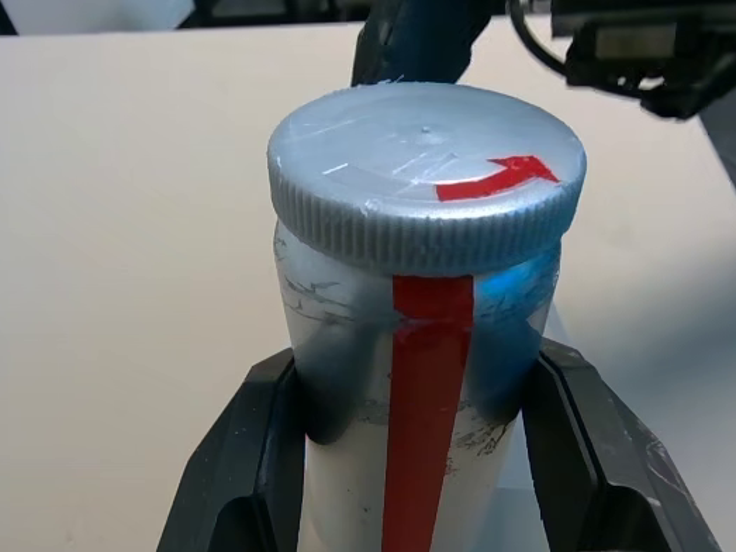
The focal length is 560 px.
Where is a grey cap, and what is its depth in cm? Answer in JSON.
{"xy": [400, 176], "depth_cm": 8.3}
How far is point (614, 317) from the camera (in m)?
0.293
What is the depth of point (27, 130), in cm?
48.6
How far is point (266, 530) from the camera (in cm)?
8.4
